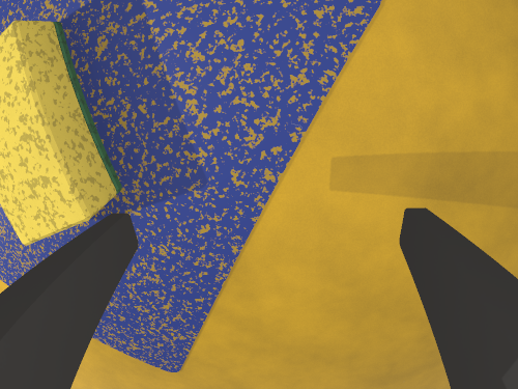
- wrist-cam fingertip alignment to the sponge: Left: 4.3 inches; up: 1.6 inches.
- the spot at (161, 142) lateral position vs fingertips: Left: 2.3 inches.
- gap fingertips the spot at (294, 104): 2.6 inches.
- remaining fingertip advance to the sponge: 0.6 inches.
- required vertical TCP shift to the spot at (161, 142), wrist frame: Up: 0.8 inches.
